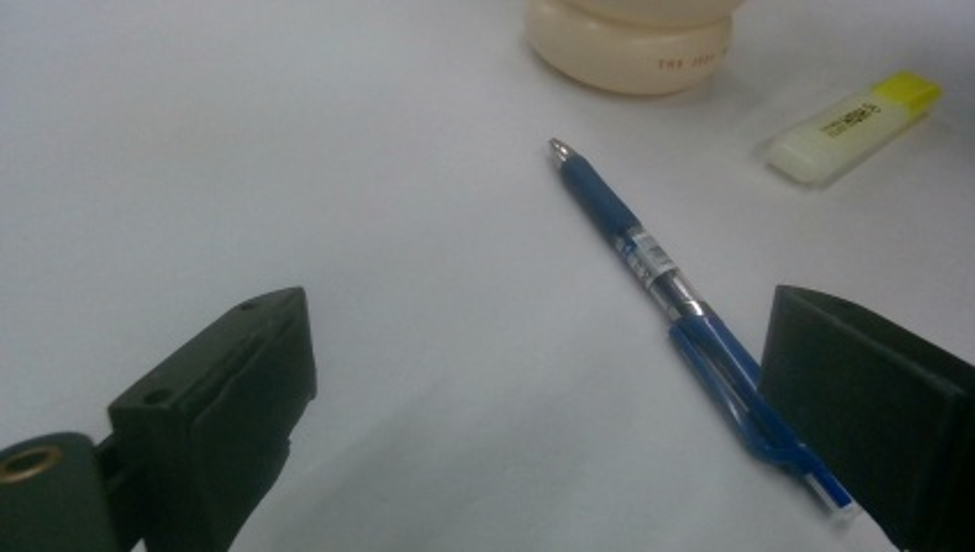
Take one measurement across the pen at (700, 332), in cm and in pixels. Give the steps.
Physical size ≈ 12.9 cm
Edges: (572, 150), (805, 481)
Size in the image = sqrt((805 - 572)^2 + (481 - 150)^2) = 405 px
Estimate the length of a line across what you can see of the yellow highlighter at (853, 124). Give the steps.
Physical size ≈ 2.6 cm
Edges: (841, 102), (869, 153)
Size in the image = sqrt((869 - 841)^2 + (153 - 102)^2) = 58 px
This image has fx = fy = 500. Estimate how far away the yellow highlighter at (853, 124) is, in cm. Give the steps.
Distance = focal length * physical size / size in the image = 500 * 2.6 / 58 = 22.4 cm
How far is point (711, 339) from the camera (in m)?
0.14
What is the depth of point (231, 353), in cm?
6.8
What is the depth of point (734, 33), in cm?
29.6
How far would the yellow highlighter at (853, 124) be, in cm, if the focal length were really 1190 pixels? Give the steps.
Distance = focal length * physical size / size in the image = 1190 * 2.6 / 58 = 53.3 cm
